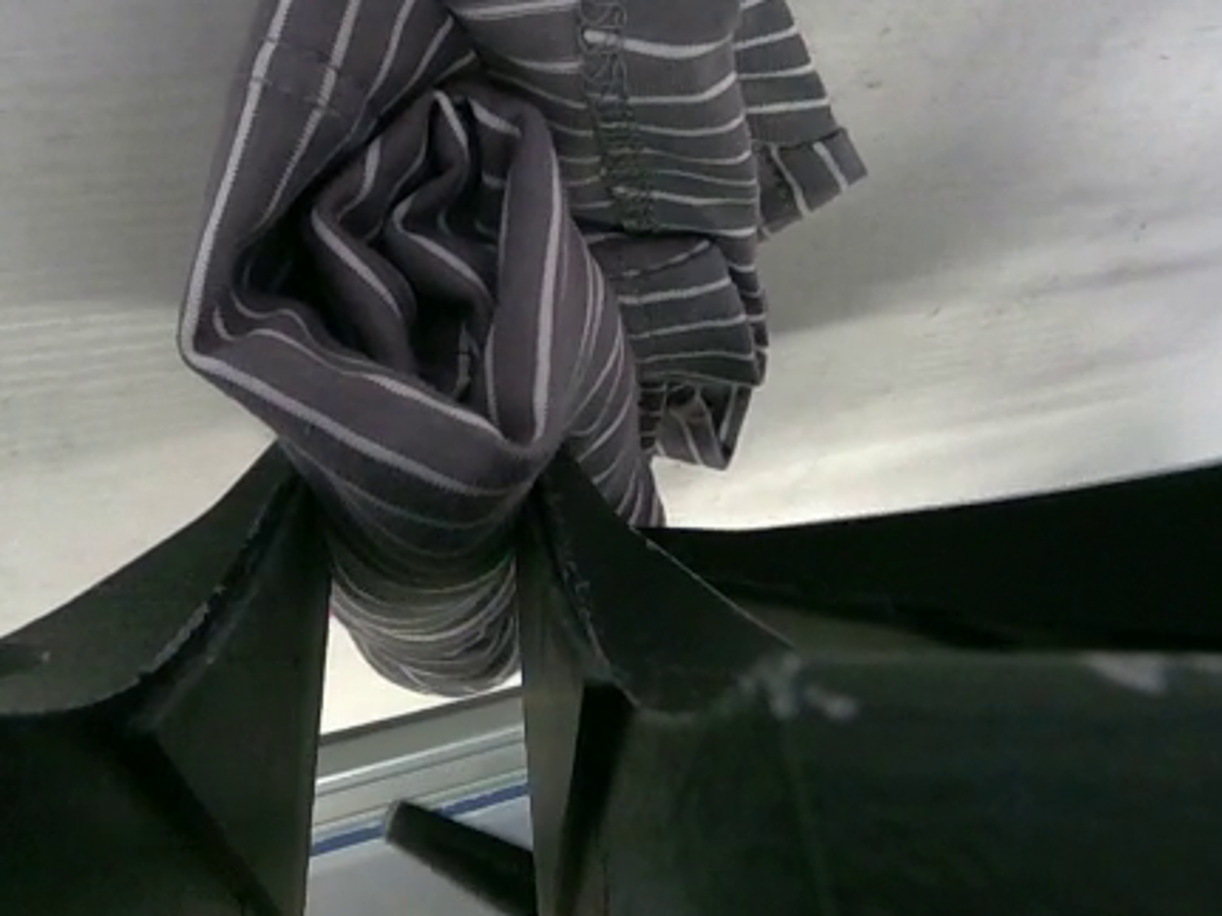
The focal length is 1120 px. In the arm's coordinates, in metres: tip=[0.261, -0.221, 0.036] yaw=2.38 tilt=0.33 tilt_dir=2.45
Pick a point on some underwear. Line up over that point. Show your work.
Underwear: pixel (477, 276)
Where the gripper would land: (433, 441)
Gap right in the image ≈ 0.004 m
Gap up in the image ≈ 0.038 m
Image right, in the arm's axes = (cos(yaw), sin(yaw)) = (cos(2.38), sin(2.38)) = (-0.724, 0.690)
Image up, in the arm's axes = (-sin(yaw), cos(yaw)) = (-0.690, -0.724)
Move = gap right · image right + gap up · image up = 0.004 · (-0.724, 0.690) + 0.038 · (-0.690, -0.724) = (-0.029, -0.025) m
Goal = tip + move = (0.261, -0.221) + (-0.029, -0.025) = (0.232, -0.246) m
Distance to move = √((-0.029)² + (-0.025)²) = 0.038 m
Lined up before the move (within 0.02 m)? 0.038 ≥ 0.02, so no
